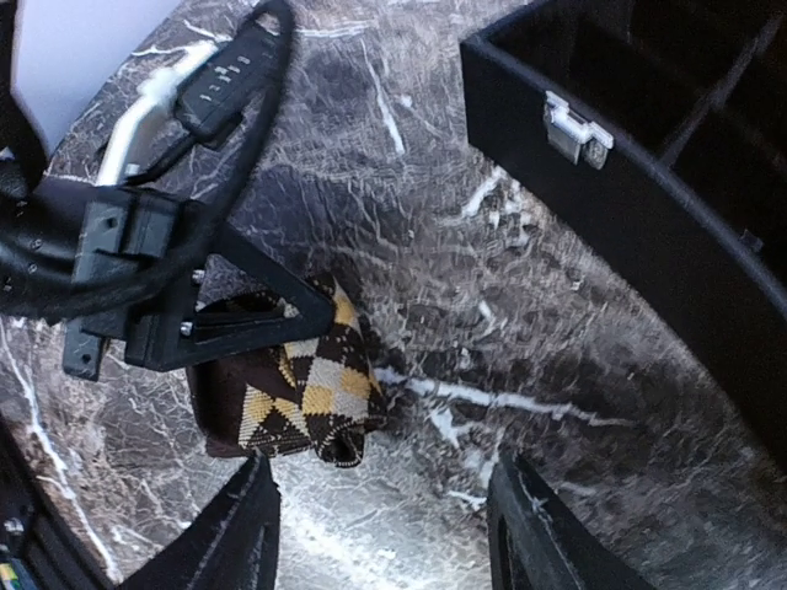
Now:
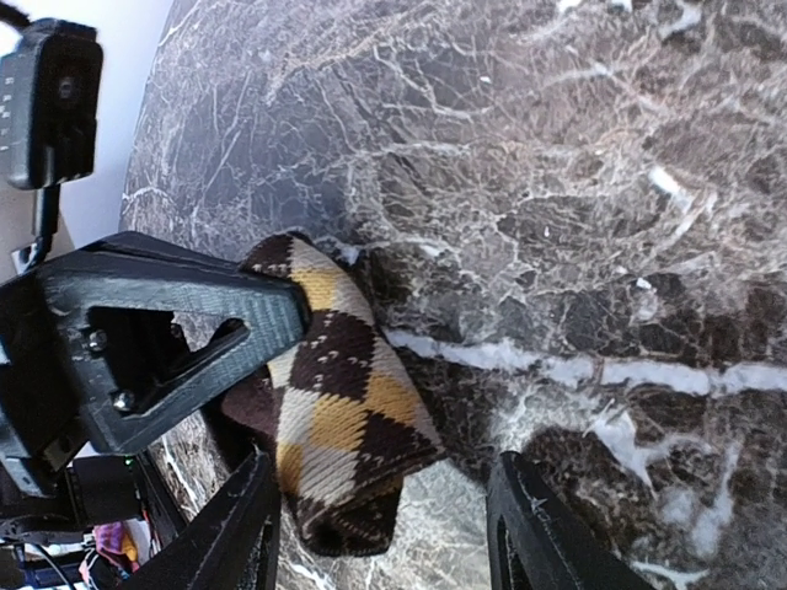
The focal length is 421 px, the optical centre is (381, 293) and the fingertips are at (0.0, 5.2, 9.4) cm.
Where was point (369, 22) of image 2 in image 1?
[350, 163]
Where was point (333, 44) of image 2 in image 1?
[319, 163]
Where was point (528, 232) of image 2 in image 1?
[412, 317]
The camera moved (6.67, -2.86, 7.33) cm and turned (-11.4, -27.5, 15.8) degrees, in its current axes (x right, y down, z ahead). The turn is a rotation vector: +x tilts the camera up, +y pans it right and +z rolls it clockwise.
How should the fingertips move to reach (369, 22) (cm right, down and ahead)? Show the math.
Match in image 1: (350, 163)
Lens distortion: large, but it has little effect on this depth
With the camera's turn undone = (350, 163) rotated by (11.4, 27.5, -15.8) degrees = (512, 36)
Parallax in x = 512 - 369 = 143 px
Pixels from centre = 512 - 381 = 131 px
Depth = (focal length * move right - pixels from centre * move ahead) / parallax = (421 * 6.67 - 131 * 7.33) / 143 = (2808.07 - 960.23) / 143 = 1847.84 / 143 = 12.9 cm
Right of the camera ~ -0.4 cm
Down from the camera ~ -9.6 cm
Offset = (right, down, depth) - fingertips = (-0.4, -9.6, 12.9) - (0.0, 5.2, 9.4) = (-0.4, -14.8, 3.5) cm
Between the fingers? no
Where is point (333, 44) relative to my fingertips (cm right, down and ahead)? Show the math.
Match in image 1: (319, 163)
Lens distortion: large, but it has little effect on this depth
With the camera's turn undone = (319, 163) rotated by (11.4, 27.5, -15.8) degrees = (477, 54)
Parallax in x = 477 - 333 = 144 px
Pixels from centre = 477 - 381 = 96 px
Depth = (focal length * move right - pixels from centre * move ahead) / parallax = (421 * 6.67 - 96 * 7.33) / 144 = (2808.07 - 703.68) / 144 = 2104.39 / 144 = 14.6 cm
Right of the camera ~ -1.9 cm
Down from the camera ~ -9.8 cm
Offset = (right, down, depth) - fingertips = (-1.9, -9.8, 14.6) - (0.0, 5.2, 9.4) = (-1.9, -15.0, 5.2) cm
Between the fingers? no
